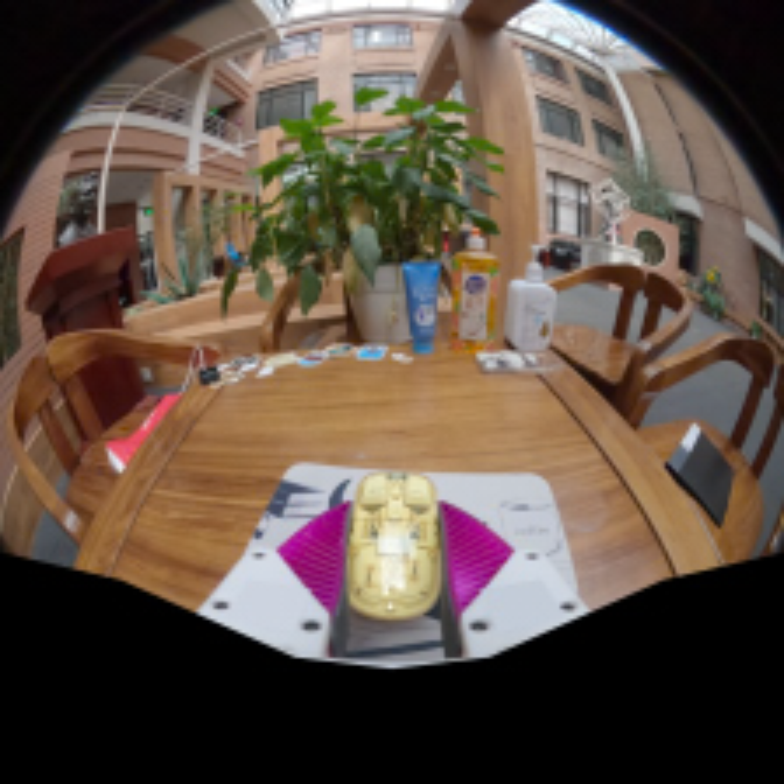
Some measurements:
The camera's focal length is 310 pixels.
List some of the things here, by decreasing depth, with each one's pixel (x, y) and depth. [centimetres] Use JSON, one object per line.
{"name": "wooden chair", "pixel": [600, 358], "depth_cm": 87.3}
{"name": "green potted plant", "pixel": [348, 204], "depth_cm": 76.5}
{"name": "white pump bottle", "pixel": [530, 313], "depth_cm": 49.2}
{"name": "blue squeeze tube", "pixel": [421, 278], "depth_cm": 47.5}
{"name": "orange liquid soap bottle", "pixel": [474, 271], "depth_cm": 45.8}

